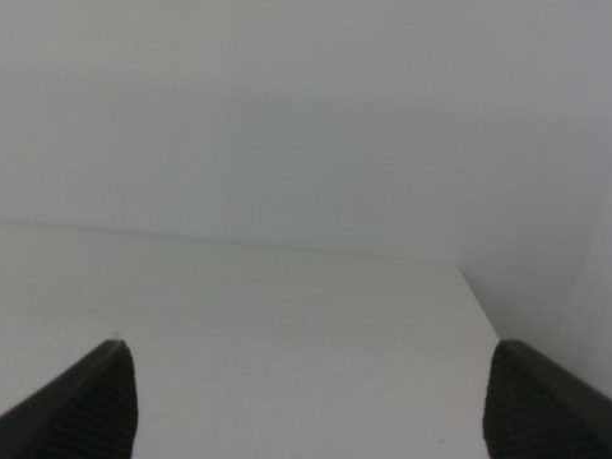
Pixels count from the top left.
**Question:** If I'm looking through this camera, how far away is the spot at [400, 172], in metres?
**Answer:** I'd estimate 0.63 metres.

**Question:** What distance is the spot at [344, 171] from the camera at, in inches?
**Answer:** That's 25 inches.

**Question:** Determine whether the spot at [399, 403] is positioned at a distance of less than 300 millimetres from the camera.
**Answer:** no

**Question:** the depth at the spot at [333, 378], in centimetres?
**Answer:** It's 45 centimetres away.

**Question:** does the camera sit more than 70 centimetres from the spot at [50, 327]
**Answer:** no

